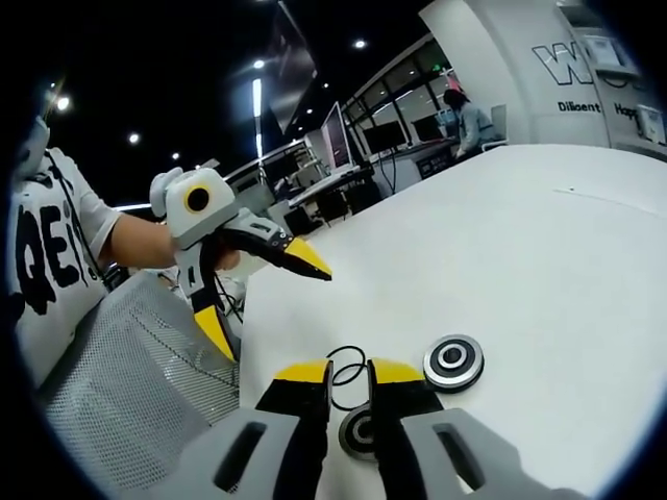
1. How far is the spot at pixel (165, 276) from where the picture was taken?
34.9 inches
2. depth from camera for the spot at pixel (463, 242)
10.4 inches
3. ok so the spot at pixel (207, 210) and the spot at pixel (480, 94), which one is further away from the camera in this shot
the spot at pixel (480, 94)
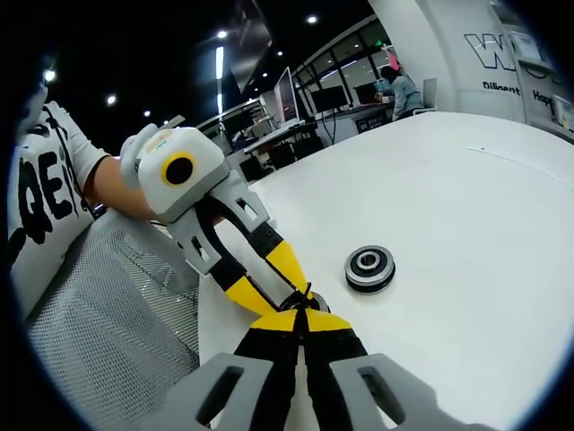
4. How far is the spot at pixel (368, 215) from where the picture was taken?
9.0 inches
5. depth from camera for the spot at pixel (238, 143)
134.0 inches
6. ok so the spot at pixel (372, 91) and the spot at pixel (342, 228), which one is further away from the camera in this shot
the spot at pixel (372, 91)
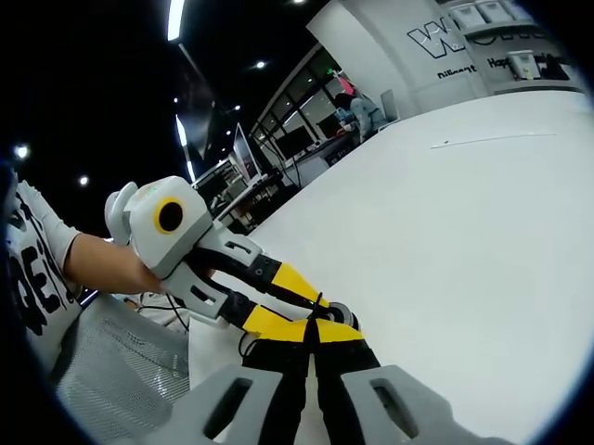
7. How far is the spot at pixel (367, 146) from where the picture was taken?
27.5 inches
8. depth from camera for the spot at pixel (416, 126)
22.1 inches
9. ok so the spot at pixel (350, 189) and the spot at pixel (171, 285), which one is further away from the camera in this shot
the spot at pixel (350, 189)
